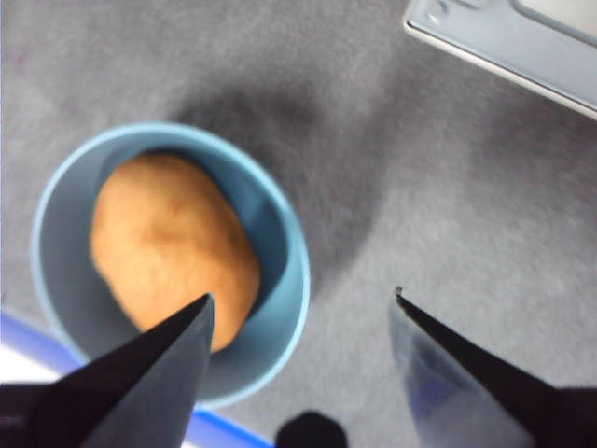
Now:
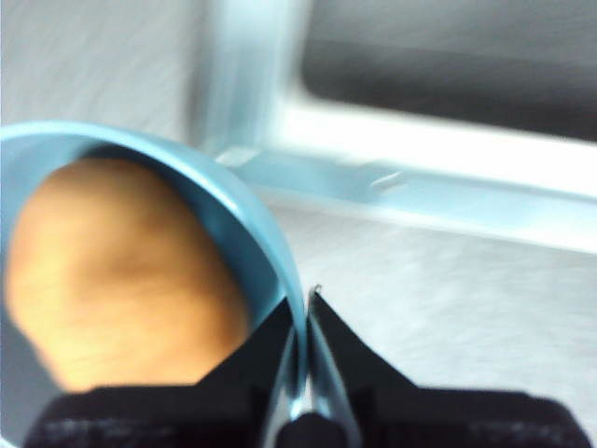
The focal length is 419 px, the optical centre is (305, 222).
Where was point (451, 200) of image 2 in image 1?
out of view
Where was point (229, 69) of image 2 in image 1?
out of view
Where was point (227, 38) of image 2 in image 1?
out of view
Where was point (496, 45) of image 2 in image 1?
out of view
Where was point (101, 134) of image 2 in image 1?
moved
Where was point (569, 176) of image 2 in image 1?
out of view
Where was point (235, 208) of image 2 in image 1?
moved
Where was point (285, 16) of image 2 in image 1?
out of view
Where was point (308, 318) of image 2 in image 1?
on the gripper
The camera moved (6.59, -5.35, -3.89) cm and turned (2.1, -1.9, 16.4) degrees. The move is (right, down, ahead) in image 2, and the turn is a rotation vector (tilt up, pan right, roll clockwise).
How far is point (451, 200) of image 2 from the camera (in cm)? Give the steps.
Match in image 1: out of view, so can't triangulate
Depth ≈ 22.0 cm
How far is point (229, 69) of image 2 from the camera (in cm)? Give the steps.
Match in image 1: out of view, so can't triangulate
Depth ≈ 21.8 cm
